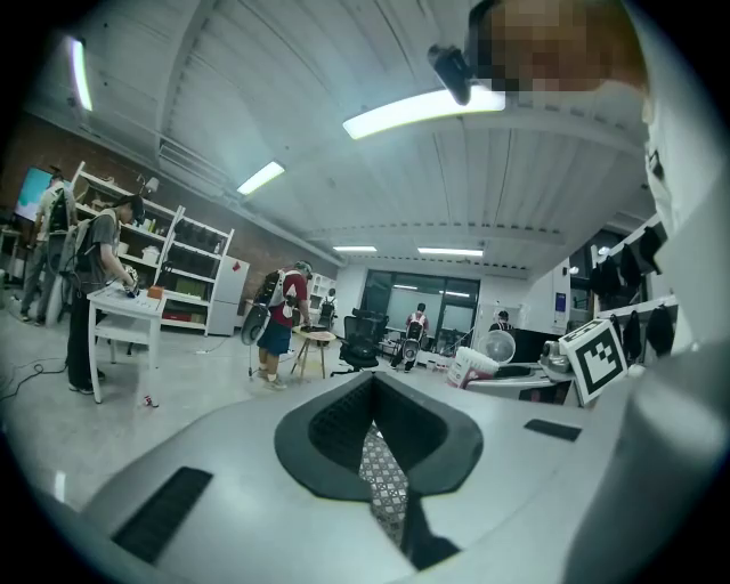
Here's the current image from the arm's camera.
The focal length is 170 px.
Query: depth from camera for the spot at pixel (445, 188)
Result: 195.0 centimeters
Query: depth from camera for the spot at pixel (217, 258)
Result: 234.1 centimeters
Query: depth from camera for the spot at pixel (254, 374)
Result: 185.7 centimeters
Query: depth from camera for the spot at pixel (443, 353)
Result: 432.3 centimeters
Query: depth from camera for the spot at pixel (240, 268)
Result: 281.9 centimeters
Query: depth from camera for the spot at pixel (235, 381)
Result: 154.9 centimeters
